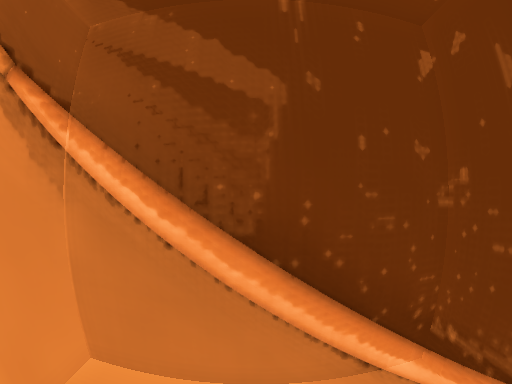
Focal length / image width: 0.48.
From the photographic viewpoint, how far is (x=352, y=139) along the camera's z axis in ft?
0.222

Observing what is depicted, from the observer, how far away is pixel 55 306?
3.6 cm

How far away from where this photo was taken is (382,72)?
1.72 inches

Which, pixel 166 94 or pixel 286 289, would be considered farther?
pixel 286 289

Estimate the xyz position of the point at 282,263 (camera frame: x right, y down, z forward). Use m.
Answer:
(0.041, 0.111, 0.369)

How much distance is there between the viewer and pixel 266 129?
0.091 meters

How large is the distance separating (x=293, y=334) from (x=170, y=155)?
0.252 metres

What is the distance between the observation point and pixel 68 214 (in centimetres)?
10.2

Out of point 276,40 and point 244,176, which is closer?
point 276,40

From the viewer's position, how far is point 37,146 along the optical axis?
0.594 ft

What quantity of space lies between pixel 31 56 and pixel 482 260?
1.905ft

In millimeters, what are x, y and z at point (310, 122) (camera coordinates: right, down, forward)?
(17, -22, 73)

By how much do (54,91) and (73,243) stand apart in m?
0.548

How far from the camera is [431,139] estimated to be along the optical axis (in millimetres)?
49

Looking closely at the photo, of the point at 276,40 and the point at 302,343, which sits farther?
the point at 302,343

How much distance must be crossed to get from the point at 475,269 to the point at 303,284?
37.8 centimetres

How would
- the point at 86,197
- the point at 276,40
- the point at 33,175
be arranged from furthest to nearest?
the point at 86,197
the point at 33,175
the point at 276,40

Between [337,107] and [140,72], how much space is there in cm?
10.1

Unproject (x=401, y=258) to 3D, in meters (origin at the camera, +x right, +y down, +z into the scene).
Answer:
(0.077, 0.035, 0.111)

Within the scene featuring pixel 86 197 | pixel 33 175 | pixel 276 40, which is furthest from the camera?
pixel 86 197

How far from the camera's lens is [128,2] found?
2.48 inches

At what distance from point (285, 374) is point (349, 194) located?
8.9 centimetres

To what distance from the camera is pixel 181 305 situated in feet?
0.366
